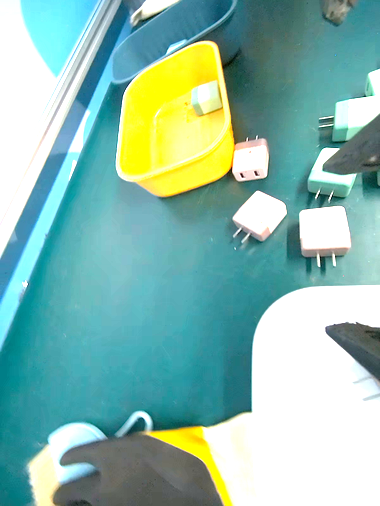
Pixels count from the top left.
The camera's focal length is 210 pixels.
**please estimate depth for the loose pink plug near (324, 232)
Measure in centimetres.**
19.6

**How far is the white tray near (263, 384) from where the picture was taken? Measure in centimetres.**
15.4

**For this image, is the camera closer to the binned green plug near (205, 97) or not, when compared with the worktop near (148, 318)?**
no

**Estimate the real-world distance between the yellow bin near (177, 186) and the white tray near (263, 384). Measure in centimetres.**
24.0

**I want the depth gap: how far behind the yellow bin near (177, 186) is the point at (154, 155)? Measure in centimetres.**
7.2

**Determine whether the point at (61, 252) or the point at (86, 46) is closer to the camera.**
point at (61, 252)

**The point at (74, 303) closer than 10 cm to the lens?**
no

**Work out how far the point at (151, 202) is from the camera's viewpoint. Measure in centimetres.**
33.3

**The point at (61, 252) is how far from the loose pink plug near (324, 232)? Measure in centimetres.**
38.0

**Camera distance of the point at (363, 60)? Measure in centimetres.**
26.4

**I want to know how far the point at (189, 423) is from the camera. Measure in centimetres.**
21.7

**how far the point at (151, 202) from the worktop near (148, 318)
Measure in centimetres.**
17.1

